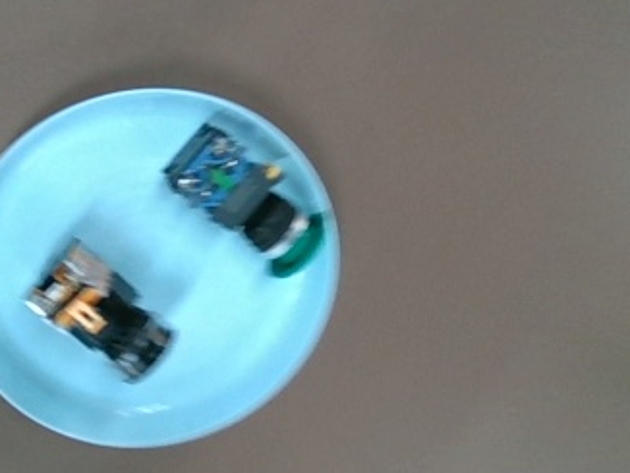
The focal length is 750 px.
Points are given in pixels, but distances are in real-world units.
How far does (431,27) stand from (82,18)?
0.173m

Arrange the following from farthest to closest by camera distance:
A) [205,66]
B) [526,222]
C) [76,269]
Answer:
[526,222] > [205,66] > [76,269]

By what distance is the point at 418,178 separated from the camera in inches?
16.10

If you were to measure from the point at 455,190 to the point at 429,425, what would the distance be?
148 mm

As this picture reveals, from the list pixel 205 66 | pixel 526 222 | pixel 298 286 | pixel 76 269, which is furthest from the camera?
pixel 526 222

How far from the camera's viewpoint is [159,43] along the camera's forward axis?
33.9 centimetres

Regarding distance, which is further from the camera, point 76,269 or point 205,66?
point 205,66

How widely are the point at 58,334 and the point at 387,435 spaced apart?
0.677 ft

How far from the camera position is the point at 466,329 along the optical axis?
1.483 ft

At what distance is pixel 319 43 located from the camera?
1.201 ft

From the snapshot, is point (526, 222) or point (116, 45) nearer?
point (116, 45)

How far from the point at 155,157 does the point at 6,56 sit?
0.266ft

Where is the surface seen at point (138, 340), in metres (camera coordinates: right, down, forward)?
(-0.083, 0.049, 0.344)

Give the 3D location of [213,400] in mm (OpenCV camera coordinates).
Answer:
(-55, 88, 401)

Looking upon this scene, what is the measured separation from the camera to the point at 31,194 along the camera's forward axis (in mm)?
337

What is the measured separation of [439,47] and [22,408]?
277 millimetres

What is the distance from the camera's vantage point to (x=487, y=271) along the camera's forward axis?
444mm

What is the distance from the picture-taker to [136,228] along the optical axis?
361mm

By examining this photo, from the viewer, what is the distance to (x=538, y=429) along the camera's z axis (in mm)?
496

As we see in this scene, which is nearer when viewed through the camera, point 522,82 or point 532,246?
point 522,82

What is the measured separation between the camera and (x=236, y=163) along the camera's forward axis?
343 millimetres

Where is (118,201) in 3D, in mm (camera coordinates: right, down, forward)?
(-95, -17, 354)
